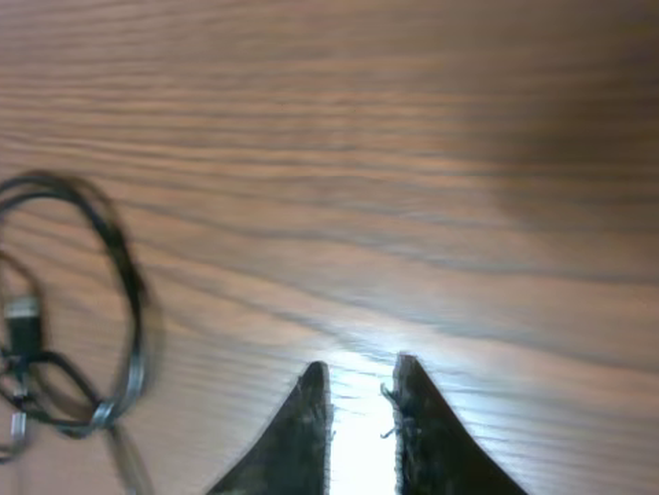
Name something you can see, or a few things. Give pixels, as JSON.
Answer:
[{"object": "black cable", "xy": [129, 296]}]

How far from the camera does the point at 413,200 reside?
0.174 metres

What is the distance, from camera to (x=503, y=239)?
6.39 inches

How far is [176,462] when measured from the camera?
231 mm

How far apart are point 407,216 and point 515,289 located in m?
0.049

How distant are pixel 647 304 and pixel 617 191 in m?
0.040

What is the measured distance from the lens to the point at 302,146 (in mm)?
191

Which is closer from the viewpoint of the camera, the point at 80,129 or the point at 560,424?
the point at 560,424

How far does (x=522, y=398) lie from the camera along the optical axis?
163 mm

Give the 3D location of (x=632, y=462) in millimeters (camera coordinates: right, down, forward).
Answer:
(107, 76, 151)

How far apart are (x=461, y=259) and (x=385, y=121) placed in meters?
0.062

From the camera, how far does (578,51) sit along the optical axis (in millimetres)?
148

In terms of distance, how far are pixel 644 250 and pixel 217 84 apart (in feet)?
0.607

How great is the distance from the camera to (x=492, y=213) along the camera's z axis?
0.535 ft

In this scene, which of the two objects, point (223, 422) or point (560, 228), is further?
point (223, 422)

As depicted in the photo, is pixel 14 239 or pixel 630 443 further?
pixel 14 239

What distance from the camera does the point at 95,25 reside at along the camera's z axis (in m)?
0.231

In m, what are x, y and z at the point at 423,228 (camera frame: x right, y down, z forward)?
(0.037, -0.007, 0.174)
